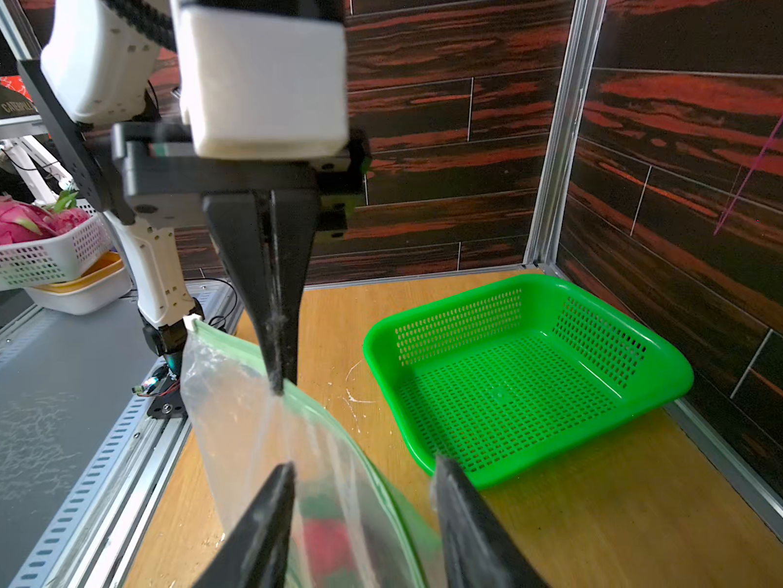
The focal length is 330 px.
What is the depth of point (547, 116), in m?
0.689
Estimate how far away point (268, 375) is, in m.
0.151
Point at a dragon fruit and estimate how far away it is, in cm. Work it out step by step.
Pixel: (9, 221)
Edge pixels: (11, 198), (17, 242)
Size in pixels = √((17 - 11)² + (242 - 198)²) = 44 px
Real size ≈ 9.2 cm
Distance = focal length × real size / size in pixels = 330 × 9.2 / 44 = 69.0 cm
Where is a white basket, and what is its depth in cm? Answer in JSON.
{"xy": [52, 260], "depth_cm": 71.6}
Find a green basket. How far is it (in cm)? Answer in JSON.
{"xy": [515, 368], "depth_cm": 54.4}
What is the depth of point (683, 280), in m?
0.461
